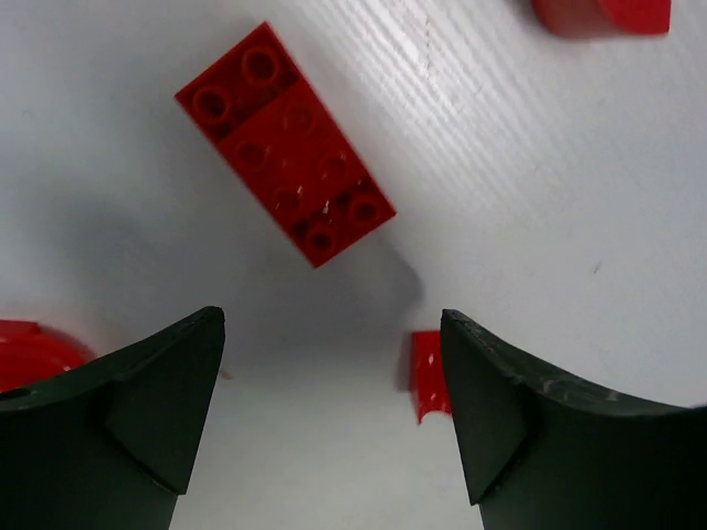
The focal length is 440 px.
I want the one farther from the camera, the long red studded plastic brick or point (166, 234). Point (166, 234)
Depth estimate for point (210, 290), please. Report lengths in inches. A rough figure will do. 6 inches
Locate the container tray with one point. Container tray not visible
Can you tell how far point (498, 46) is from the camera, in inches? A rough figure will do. 5 inches
